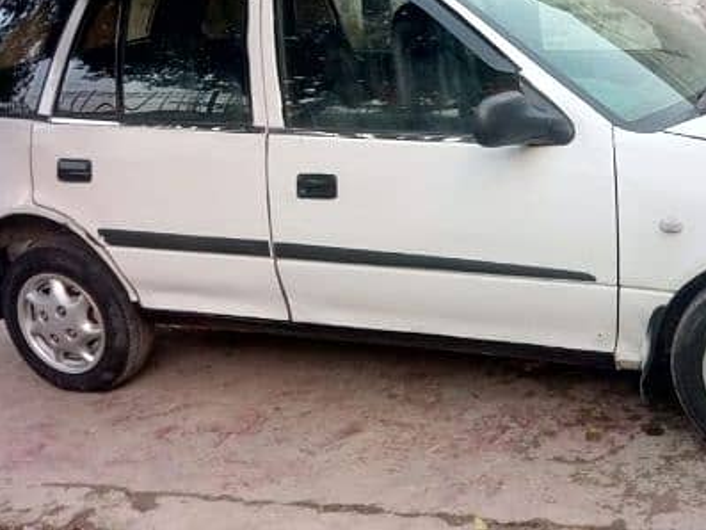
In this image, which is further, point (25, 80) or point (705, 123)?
point (25, 80)

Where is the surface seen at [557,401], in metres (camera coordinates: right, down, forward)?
(0.79, 0.53, 4.66)

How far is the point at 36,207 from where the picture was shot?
16.7 feet

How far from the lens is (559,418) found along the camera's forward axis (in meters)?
4.52

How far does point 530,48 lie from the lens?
4.12 meters

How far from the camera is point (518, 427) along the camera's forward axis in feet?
14.8

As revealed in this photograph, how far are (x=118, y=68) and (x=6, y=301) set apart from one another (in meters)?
1.15

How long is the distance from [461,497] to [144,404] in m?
1.70

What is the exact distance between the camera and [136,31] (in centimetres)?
492

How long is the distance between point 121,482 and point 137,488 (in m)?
0.10

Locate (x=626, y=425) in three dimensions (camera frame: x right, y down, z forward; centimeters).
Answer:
(100, 59, 437)

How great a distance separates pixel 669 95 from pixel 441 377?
1573 mm

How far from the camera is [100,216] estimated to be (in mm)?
4958

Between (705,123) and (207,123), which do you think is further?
(207,123)

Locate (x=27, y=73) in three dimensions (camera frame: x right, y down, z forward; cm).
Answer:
(-135, -80, 519)

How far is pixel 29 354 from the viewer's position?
5431 mm

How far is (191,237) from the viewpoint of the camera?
478 centimetres

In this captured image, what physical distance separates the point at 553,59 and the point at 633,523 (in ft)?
5.17

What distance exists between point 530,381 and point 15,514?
198 cm

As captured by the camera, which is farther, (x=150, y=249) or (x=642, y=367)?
(x=150, y=249)

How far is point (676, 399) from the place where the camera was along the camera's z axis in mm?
4412
